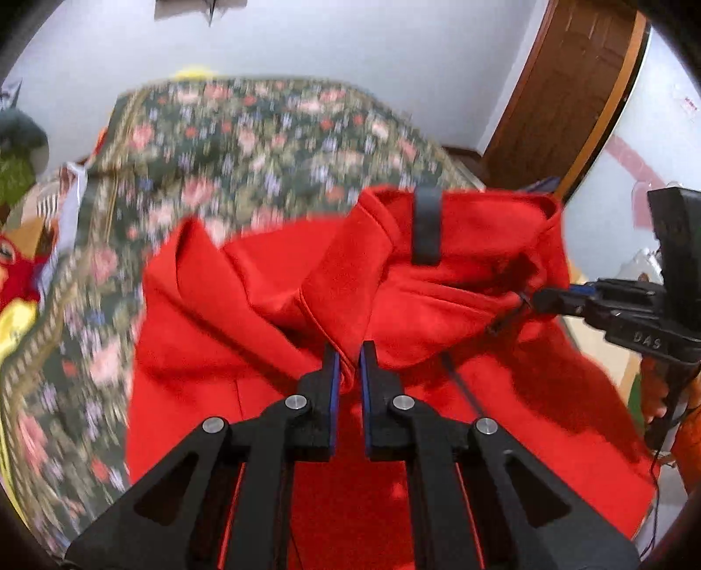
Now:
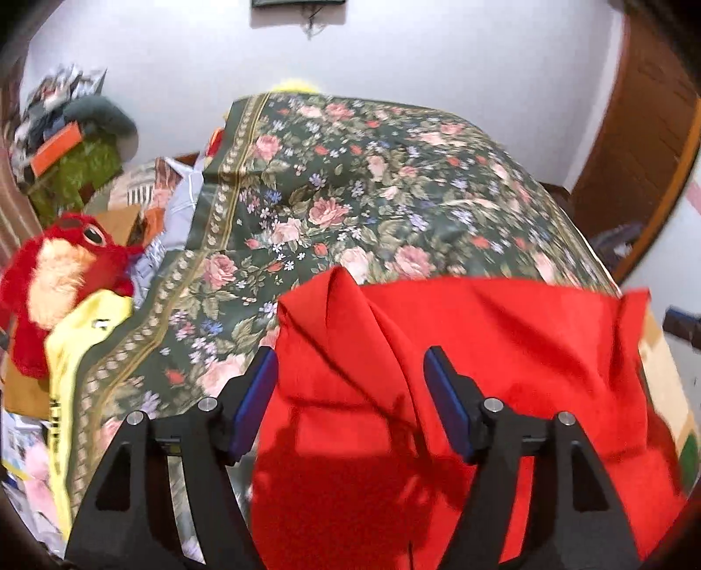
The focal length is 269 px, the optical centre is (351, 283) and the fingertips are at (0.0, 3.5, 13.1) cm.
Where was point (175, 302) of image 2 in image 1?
[68, 301]
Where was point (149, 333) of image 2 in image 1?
[49, 334]
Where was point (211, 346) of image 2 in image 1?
[95, 336]
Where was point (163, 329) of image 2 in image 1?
[59, 328]
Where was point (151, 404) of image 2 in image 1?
[51, 398]
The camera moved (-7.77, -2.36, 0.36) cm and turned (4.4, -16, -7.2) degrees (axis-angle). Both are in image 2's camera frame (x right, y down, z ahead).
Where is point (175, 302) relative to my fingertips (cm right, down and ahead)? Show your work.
Same point in image 1: (68, 301)
Lens distortion: too large to triangulate
Estimated depth ≈ 28.0 cm
Right of the camera ≈ -21.6 cm
Down from the camera ≈ 2.4 cm
Offset = (right, down, depth) − fingertips = (-21.6, 2.4, 28.0) − (0.0, 3.5, 13.1) = (-21.6, -1.1, 14.9) cm
Between the fingers? no
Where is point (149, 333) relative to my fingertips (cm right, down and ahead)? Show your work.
Same point in image 1: (49, 334)
Lens distortion: too large to triangulate
Estimated depth ≈ 24.6 cm
Right of the camera ≈ -23.8 cm
Down from the camera ≈ 6.0 cm
Offset = (right, down, depth) − fingertips = (-23.8, 6.0, 24.6) − (0.0, 3.5, 13.1) = (-23.8, 2.5, 11.5) cm
Between the fingers? no
